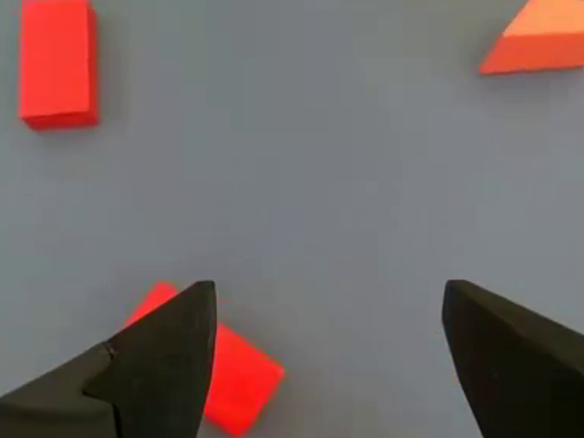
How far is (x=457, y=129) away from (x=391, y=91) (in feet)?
0.118

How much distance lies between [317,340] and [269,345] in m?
0.020

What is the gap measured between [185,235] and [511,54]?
16.9 cm

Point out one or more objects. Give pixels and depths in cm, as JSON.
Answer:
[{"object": "triangle", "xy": [552, 28], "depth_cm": 21.9}]

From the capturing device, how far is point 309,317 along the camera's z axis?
8.17 inches

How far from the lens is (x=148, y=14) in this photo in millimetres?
240

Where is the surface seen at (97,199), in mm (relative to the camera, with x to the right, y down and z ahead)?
(-85, -9, 214)

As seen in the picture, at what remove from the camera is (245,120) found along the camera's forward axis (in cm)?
22.9

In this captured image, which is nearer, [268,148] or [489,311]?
[489,311]

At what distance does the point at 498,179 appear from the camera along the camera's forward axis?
23.0 centimetres

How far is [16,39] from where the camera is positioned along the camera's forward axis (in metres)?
0.232

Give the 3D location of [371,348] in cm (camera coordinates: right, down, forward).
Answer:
(3.2, 5.3, 20.6)

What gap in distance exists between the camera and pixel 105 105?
22.6 cm

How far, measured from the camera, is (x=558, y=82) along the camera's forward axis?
0.806 ft

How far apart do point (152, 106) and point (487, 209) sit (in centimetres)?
15.9

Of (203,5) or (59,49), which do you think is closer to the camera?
(59,49)

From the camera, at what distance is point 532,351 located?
7.5 centimetres

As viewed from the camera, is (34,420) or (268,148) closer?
(34,420)
